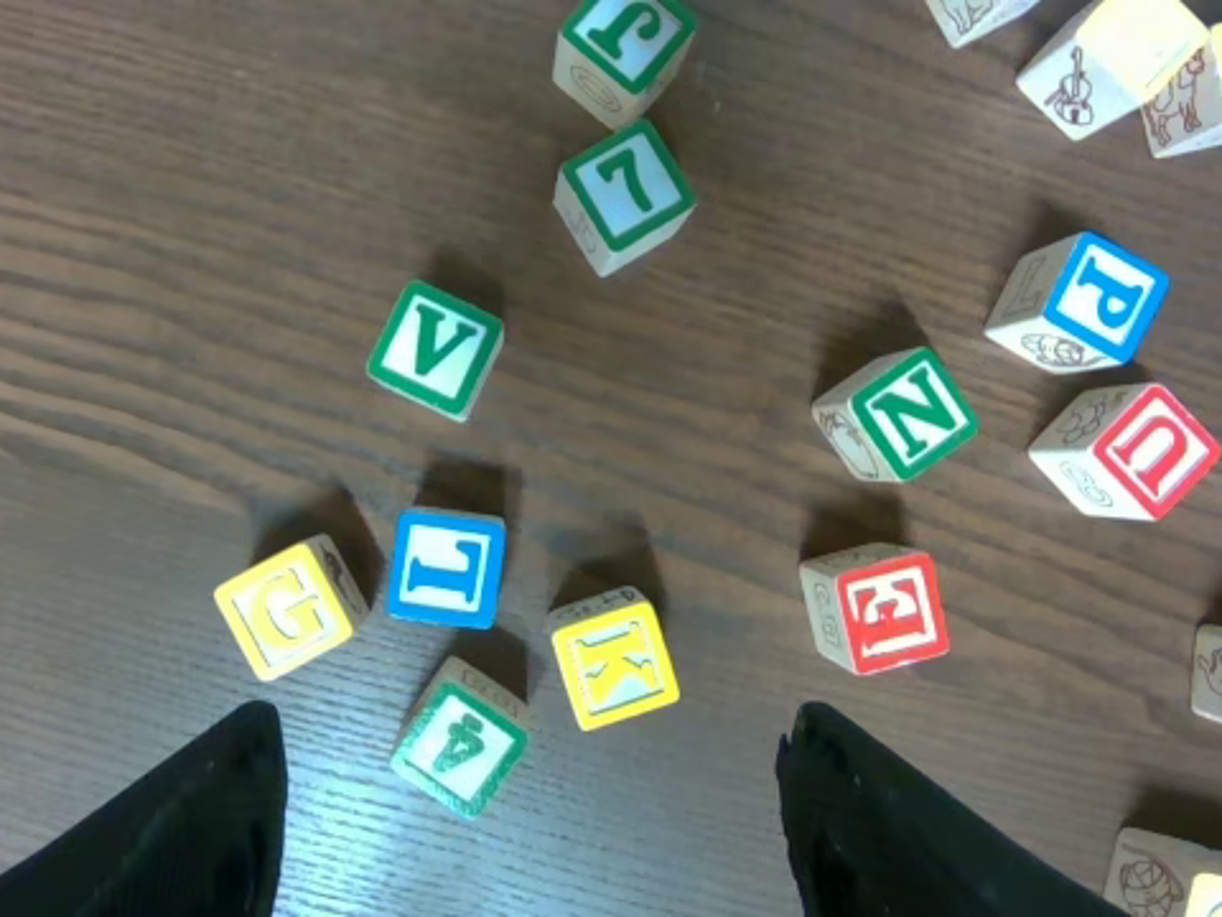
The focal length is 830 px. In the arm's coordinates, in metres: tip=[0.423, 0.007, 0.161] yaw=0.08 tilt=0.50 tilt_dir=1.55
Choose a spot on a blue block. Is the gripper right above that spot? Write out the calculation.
Blue block: at (446, 576)
Going straight down, the gripper lands at: (497, 599)
Gap right in the picture ≈ -0.014 m
Gap up in the picture ≈ 0.006 m
Picture right, in the arm's axes = (cos(yaw), sin(yaw)) = (cos(0.08), sin(0.08)) = (0.997, 0.080)
Picture up, in the arm's axes = (-sin(yaw), cos(yaw)) = (-0.080, 0.997)
Move = gap right × picture right + gap up × picture up = -0.014 × (0.997, 0.080) + 0.006 × (-0.080, 0.997) = (-0.014, 0.005) m
New position = tip + move = (0.423, 0.007) + (-0.014, 0.005) = (0.409, 0.012) m
Distance to move = √((-0.014)² + 0.005²) = 0.015 m
Lined up (within 0.02 m)? 0.015 < 0.02, so yes
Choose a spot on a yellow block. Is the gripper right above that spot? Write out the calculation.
Yellow block: at (609, 645)
Going straight down, the gripper lands at: (497, 599)
Gap right in the picture ≈ 0.032 m
Gap up in the picture ≈ -0.013 m
Picture right, in the arm's axes = (cos(yaw), sin(yaw)) = (cos(0.08), sin(0.08)) = (0.997, 0.080)
Picture up, in the arm's axes = (-sin(yaw), cos(yaw)) = (-0.080, 0.997)
Move = gap right × picture right + gap up × picture up = 0.032 × (0.997, 0.080) + (-0.013) × (-0.080, 0.997) = (0.033, -0.010) m
New position = tip + move = (0.423, 0.007) + (0.033, -0.010) = (0.456, -0.003) m
Distance to move = √(0.033² + (-0.010)²) = 0.034 m
Lined up (within 0.02 m)? 0.034 ≥ 0.02, so no
